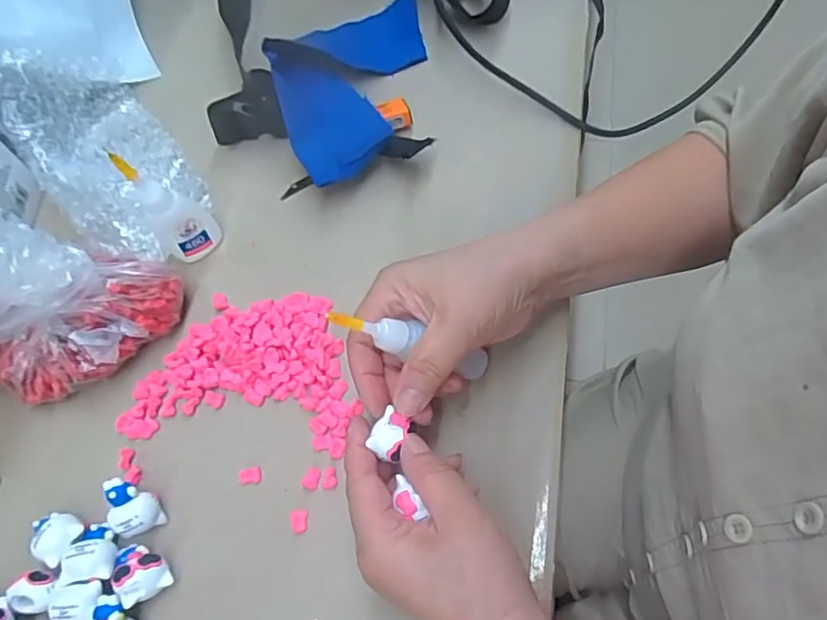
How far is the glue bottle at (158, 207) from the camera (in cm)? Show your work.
Opposite edges: (109, 152), (210, 253)
Real size ≈ 8.7 cm
Size in the image = √((210 - 109)² + (253 - 152)²) = 143 px
Focal length ≈ 580 px
Distance = focal length · real size / size in the image = 580 · 8.7 / 143 = 35.3 cm
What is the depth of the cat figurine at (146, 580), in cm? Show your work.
Opposite edges: (112, 591), (166, 560)
Real size ≈ 3.3 cm
Size in the image = √((166 - 112)² + (591 - 560)²) = 62 px
Distance = focal length · real size / size in the image = 580 · 3.3 / 62 = 30.9 cm
